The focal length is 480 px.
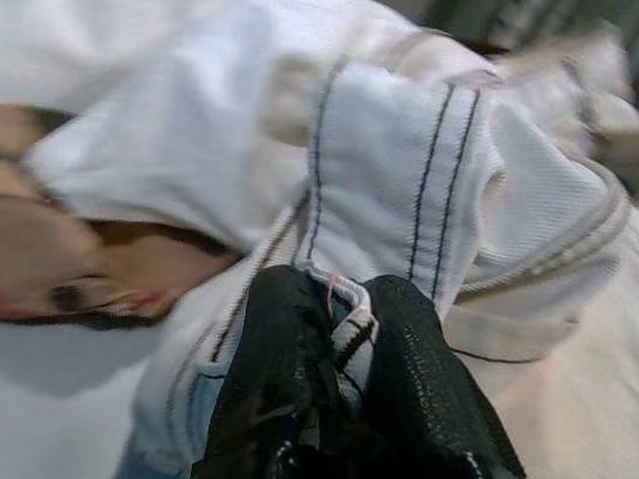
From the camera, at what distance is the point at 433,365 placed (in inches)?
2.57

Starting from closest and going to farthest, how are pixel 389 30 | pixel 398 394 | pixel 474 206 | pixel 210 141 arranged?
pixel 398 394 < pixel 474 206 < pixel 210 141 < pixel 389 30

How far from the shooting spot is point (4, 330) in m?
0.15

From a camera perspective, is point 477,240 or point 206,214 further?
point 206,214

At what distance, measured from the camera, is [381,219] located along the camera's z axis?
114 mm

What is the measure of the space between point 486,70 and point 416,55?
1.96 inches

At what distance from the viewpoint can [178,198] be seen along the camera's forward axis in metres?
0.16

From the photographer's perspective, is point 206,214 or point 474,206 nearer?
point 474,206

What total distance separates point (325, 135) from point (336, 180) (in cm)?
1.1

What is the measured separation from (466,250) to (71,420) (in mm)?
120

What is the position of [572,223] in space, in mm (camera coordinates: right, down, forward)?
(62, -4, 120)

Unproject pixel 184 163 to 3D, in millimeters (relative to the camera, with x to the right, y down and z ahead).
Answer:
(-45, -25, 157)

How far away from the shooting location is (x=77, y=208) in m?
0.16

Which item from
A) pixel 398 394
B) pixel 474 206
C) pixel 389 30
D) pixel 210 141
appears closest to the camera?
pixel 398 394

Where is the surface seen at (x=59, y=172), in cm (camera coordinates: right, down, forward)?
(-8.5, -2.2, 15.4)

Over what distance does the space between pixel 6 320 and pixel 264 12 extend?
0.472 ft

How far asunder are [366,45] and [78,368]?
169mm

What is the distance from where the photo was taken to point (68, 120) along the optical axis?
19.0cm

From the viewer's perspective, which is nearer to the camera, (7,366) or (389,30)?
(7,366)

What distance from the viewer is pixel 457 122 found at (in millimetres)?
107

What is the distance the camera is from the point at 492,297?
0.13 m

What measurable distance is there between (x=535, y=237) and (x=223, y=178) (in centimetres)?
9.6

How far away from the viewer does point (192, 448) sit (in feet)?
0.37
